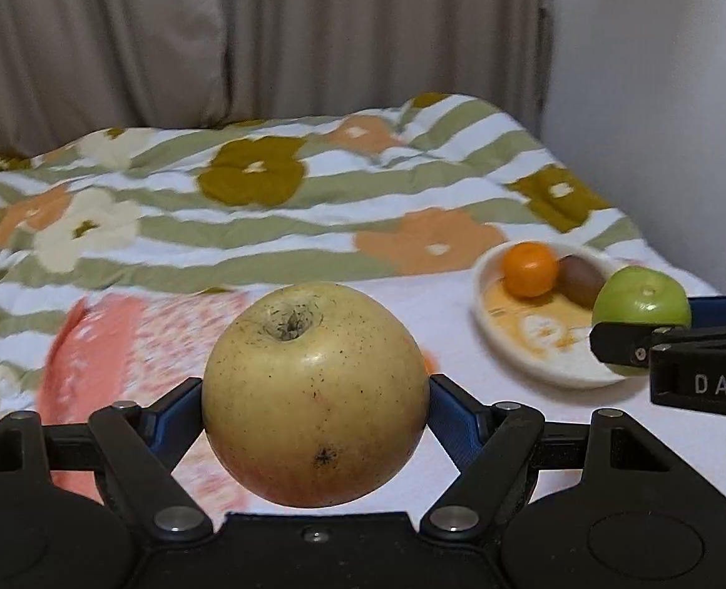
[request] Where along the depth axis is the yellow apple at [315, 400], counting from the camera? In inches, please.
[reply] 4.4
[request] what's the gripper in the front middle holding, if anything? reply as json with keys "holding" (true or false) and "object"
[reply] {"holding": true, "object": "yellow apple"}
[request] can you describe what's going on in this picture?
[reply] a black gripper with blue pads is holding a yellowish apple up close, while part of another gripper shows at the right next to a green fruit. behind them is a bed-like surface with a striped floral cover, a pink patterned cloth and a shallow dish with an orange fruit and a brown item in it. grey-brown curtains hang at the back.
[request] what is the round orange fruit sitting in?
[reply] a shallow white dish
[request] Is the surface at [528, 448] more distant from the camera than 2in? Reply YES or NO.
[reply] YES
